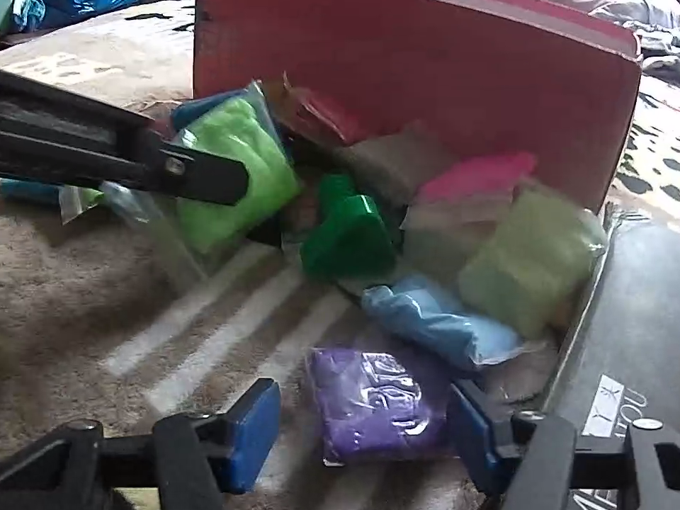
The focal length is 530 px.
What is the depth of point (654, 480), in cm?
6.6
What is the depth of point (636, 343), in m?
0.171
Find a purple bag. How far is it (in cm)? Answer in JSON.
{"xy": [376, 404], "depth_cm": 13.5}
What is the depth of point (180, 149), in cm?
15.0
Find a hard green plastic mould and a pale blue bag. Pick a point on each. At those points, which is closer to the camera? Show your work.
Hard green plastic mould: at (348, 236), depth ≈ 21.2 cm
Pale blue bag: at (440, 320), depth ≈ 15.9 cm
Depths: 15.9 < 21.2
Answer: pale blue bag
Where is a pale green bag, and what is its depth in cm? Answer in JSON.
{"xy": [532, 256], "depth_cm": 20.4}
